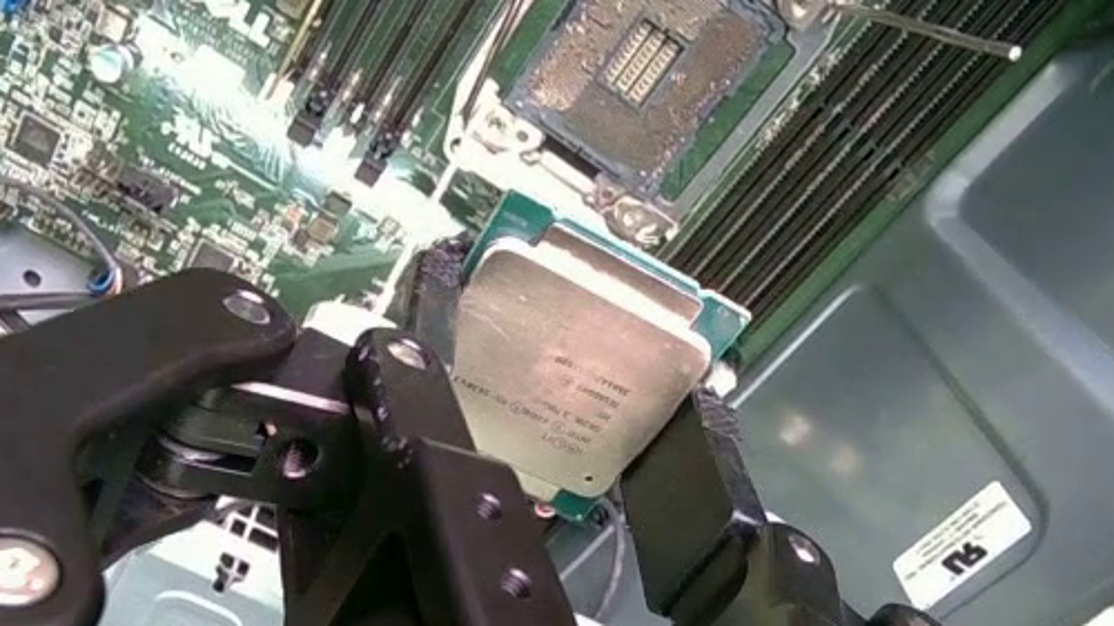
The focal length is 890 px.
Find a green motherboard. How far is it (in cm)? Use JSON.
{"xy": [79, 130], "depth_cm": 25.1}
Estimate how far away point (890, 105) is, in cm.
24.2
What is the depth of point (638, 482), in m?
0.16
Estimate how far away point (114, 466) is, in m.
0.09
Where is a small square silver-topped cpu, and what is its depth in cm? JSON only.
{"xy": [578, 355], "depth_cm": 14.8}
